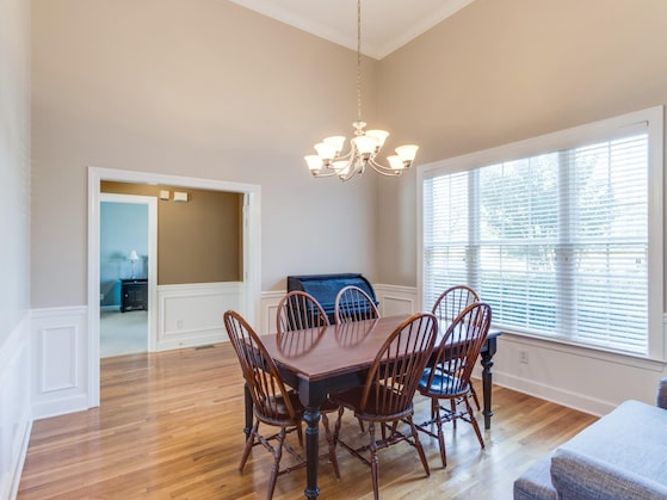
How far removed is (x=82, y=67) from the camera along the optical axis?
3.21 m

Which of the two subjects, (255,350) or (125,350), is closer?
(255,350)

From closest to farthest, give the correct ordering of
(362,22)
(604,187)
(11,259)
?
(11,259) → (604,187) → (362,22)

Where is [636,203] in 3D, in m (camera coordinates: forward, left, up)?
(2.87, -2.30, 0.35)

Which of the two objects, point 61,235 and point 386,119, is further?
point 386,119

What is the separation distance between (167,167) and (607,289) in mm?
4050

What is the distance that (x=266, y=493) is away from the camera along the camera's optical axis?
2053 mm

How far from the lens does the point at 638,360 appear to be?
287 cm

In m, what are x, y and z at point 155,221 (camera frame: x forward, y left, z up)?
(5.12, 2.46, 0.40)

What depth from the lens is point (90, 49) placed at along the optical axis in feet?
10.6

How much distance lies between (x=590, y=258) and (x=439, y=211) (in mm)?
1620

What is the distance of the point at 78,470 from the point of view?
7.44 feet

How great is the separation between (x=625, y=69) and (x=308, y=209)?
10.6ft

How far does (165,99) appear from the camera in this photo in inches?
143

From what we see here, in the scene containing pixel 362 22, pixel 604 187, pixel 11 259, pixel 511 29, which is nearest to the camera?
pixel 11 259

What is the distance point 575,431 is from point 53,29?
205 inches

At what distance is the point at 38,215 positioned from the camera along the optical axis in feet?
9.87

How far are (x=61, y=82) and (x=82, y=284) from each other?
1.72m

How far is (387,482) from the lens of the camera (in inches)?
85.2

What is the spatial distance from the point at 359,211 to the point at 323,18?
7.77ft

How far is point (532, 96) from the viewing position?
351 cm

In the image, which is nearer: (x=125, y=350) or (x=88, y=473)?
(x=88, y=473)

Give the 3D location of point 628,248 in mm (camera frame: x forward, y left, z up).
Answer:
(2910, -2268, 9)
